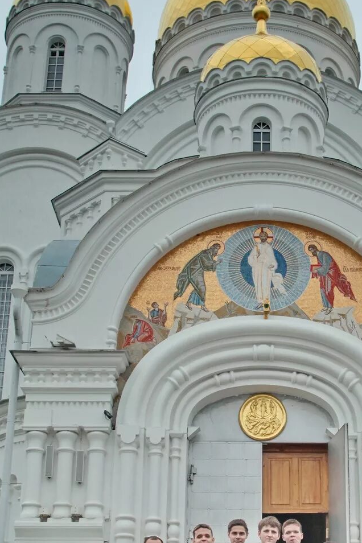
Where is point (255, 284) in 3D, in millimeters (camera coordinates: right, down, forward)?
(1097, 197, 14090)

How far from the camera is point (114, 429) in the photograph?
42.9ft

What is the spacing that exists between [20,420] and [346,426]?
5.27 m

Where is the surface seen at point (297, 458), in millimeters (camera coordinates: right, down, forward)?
(1658, 2665, 13473)

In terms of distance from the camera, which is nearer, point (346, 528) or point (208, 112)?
point (346, 528)

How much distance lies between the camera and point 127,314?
1398 cm

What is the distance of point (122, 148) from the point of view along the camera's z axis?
69.2 ft

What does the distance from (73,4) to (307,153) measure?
11589 millimetres

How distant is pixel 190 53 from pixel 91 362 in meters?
13.1

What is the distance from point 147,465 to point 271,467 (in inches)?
71.6

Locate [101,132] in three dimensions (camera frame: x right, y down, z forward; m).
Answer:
(-1.77, -3.10, 22.31)

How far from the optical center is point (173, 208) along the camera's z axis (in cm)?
1450

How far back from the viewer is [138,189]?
1452 cm

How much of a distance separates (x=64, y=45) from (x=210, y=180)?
12271 millimetres

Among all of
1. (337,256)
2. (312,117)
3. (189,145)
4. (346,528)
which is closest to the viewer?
(346,528)

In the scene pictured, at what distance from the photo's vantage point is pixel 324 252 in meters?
14.3

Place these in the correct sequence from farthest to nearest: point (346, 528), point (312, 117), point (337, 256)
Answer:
point (312, 117)
point (337, 256)
point (346, 528)

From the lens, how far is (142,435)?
42.7 ft

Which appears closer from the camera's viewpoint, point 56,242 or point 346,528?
point 346,528

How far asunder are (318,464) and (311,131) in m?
6.44

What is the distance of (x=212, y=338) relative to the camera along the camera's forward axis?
13511 mm

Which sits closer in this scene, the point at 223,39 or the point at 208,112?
the point at 208,112

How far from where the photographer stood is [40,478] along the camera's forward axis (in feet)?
42.0
